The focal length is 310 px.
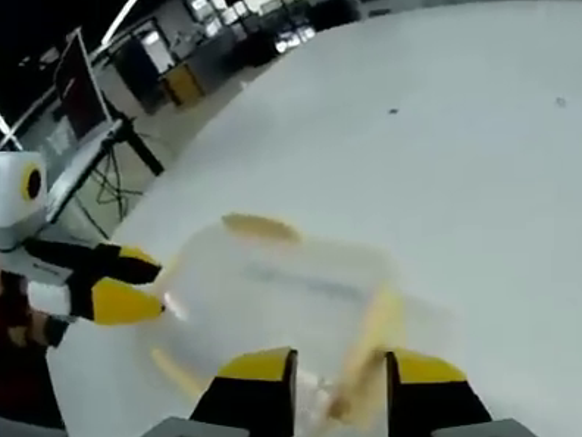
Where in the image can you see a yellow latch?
(365, 345)

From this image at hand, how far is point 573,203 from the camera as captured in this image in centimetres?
16.3

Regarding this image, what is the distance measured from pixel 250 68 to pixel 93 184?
14.293 feet

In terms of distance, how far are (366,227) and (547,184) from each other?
0.527 ft

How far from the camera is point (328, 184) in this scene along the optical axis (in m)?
0.324

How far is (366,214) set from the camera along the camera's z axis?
269 mm

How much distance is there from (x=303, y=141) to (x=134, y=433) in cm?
40.8

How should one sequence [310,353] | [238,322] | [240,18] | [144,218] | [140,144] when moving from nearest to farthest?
1. [310,353]
2. [238,322]
3. [144,218]
4. [140,144]
5. [240,18]

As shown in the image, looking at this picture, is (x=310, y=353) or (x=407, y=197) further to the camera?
(x=407, y=197)

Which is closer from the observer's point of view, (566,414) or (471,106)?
(566,414)

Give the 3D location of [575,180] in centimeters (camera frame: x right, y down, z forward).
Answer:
(22.7, -3.1, 17.2)

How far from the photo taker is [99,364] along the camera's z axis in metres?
0.324

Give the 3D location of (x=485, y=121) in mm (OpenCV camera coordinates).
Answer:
(201, -104, 269)

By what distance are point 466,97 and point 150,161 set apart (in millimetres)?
809

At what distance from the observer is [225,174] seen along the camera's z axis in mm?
467

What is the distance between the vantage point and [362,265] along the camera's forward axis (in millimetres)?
235

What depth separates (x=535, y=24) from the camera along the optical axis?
370 millimetres

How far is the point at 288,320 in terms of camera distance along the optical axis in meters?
0.234
